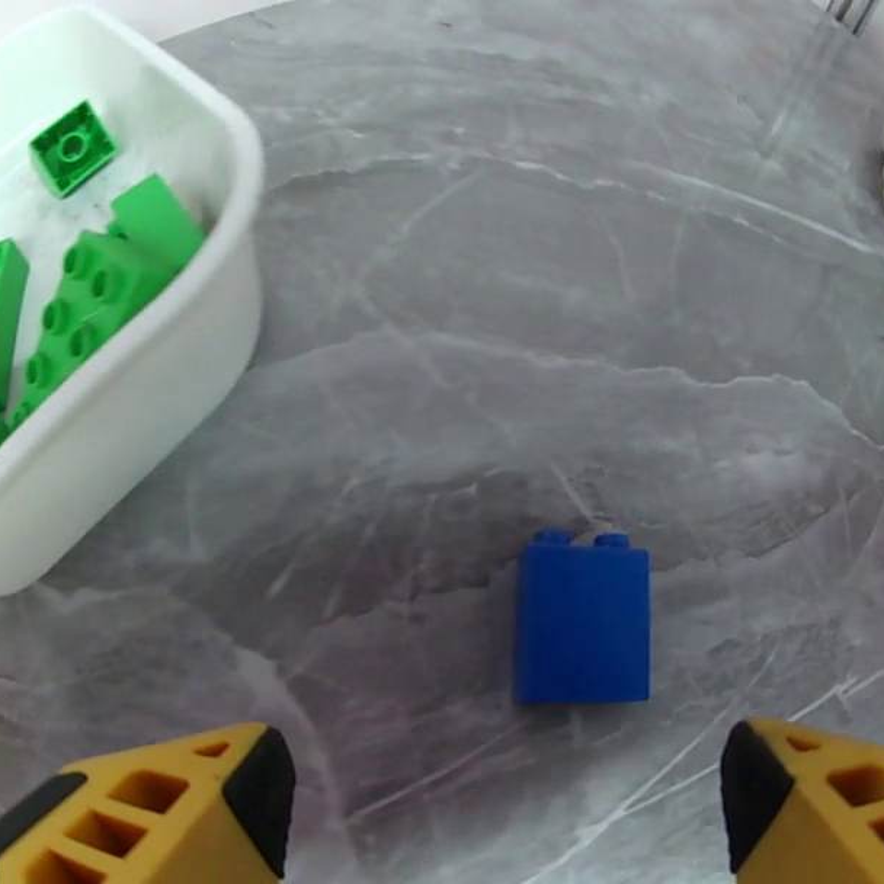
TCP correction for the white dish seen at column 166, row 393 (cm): left: 8.4, then up: 3.9
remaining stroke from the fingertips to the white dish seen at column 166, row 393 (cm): 6.2
